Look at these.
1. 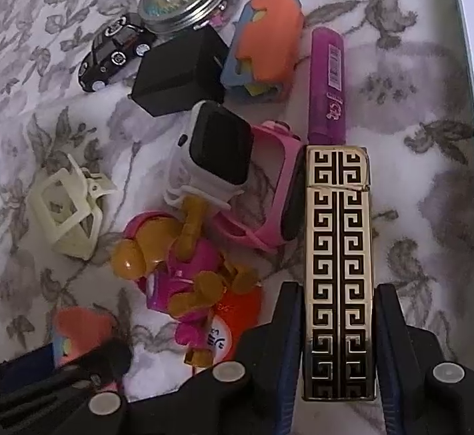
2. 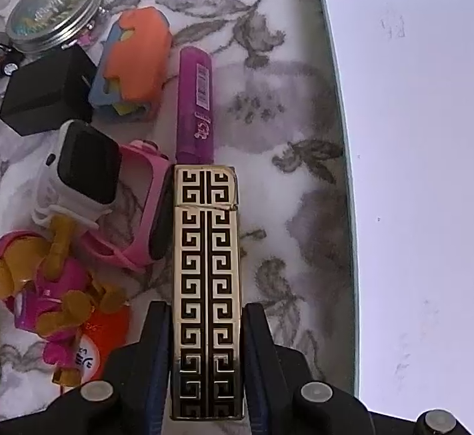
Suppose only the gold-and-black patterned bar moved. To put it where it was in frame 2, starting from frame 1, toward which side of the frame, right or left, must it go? Left
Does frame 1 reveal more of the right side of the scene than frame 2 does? No
